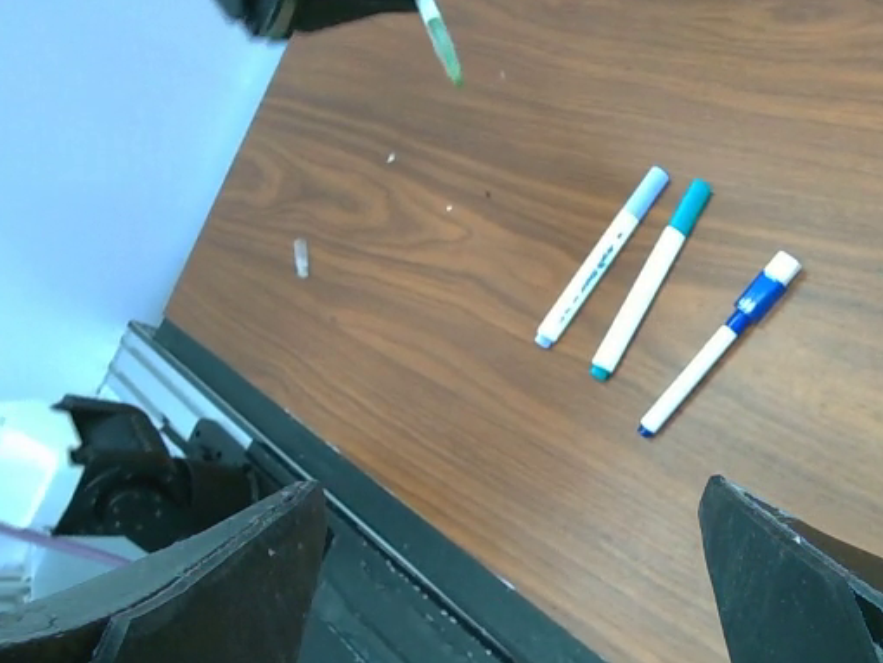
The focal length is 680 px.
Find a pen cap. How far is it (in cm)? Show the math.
Pixel: (650, 187)
Endpoints: (632, 213), (663, 170)
Span in the image = √((663 − 632)² + (213 − 170)²) = 53 px
Physical span ≈ 3.0 cm
Distance = focal length × physical span / span in the image = 680 × 3.0 / 53 = 38.5 cm
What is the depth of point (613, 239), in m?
0.40
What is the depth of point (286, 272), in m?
0.58
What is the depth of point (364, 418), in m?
0.49
